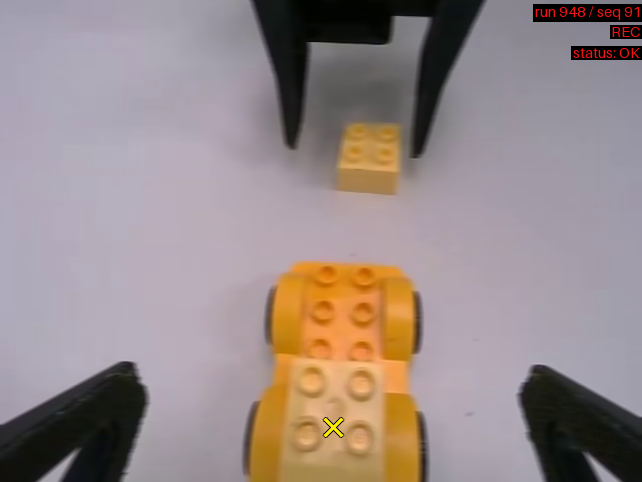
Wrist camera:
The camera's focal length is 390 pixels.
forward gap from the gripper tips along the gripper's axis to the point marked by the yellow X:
1.4 centimetres
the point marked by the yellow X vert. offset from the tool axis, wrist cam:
3.1 centimetres down
